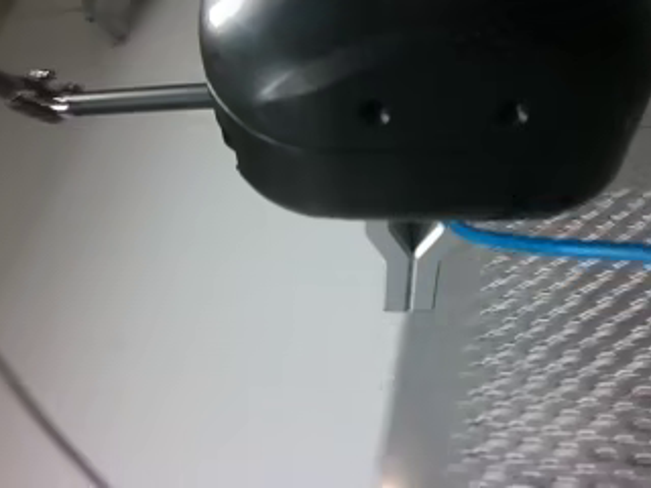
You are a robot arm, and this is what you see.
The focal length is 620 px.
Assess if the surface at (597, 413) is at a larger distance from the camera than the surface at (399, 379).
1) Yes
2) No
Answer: 2) No
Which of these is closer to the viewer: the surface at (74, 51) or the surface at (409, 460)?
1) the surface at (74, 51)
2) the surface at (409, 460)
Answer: 2) the surface at (409, 460)
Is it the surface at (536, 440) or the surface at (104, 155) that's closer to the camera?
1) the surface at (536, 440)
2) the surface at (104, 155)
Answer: 1) the surface at (536, 440)
